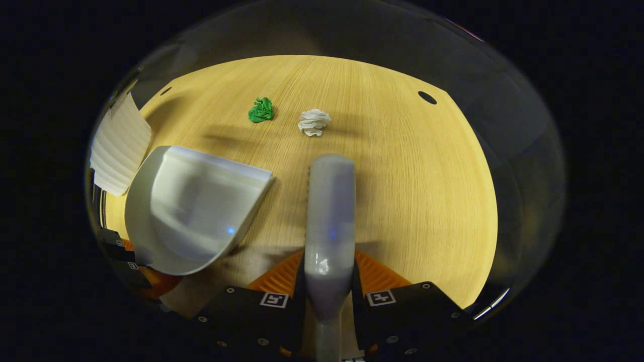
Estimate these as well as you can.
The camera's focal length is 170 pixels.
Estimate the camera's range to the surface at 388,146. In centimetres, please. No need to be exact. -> The surface at 388,146 sits about 18 cm away.
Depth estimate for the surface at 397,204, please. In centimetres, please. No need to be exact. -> It's roughly 16 cm from the lens.
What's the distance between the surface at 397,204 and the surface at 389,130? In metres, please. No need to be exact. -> Somewhere around 0.11 m.
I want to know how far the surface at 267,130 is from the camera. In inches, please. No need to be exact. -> It's about 7 in away.
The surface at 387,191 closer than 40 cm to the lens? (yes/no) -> yes
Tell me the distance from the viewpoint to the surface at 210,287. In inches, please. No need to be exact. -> Around 4 in.
